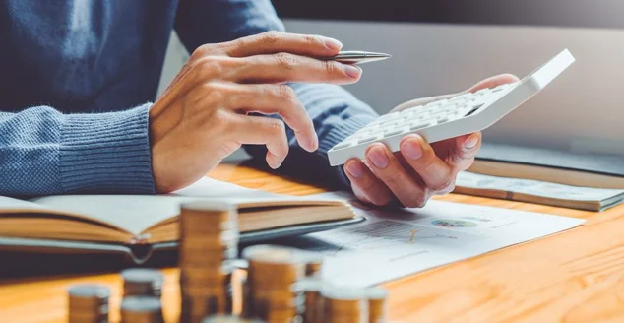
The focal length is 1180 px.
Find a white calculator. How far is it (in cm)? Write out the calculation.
Location: (450, 114)
Edge pixels: (330, 156), (574, 59)
Size in the image = sqrt((574 - 330)**2 + (156 - 59)**2) = 263 px
True size ~ 20.2 cm
Distance from the camera = focal length * true size / size in the image = 1180 * 20.2 / 263 = 90.6 cm
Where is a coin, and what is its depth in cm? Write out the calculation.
Location: (142, 282)
Edge pixels: (124, 281), (161, 284)
Size in the image = sqrt((161 - 124)**2 + (284 - 281)**2) = 37 px
True size ~ 2.0 cm
Distance from the camera = focal length * true size / size in the image = 1180 * 2.0 / 37 = 63.8 cm
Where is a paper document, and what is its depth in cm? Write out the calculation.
Location: (420, 237)
Edge pixels: (290, 243), (583, 220)
Size in the image = sqrt((583 - 290)**2 + (243 - 220)**2) = 294 px
True size ~ 21.3 cm
Distance from the camera = focal length * true size / size in the image = 1180 * 21.3 / 294 = 85.5 cm
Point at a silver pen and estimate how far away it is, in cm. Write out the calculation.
Location: (357, 57)
Edge pixels: (324, 58), (391, 56)
Size in the image = sqrt((391 - 324)**2 + (58 - 56)**2) = 67 px
True size ~ 5.2 cm
Distance from the camera = focal length * true size / size in the image = 1180 * 5.2 / 67 = 91.6 cm
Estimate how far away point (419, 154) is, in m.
0.91
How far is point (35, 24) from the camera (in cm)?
110.2
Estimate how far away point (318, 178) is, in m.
1.13
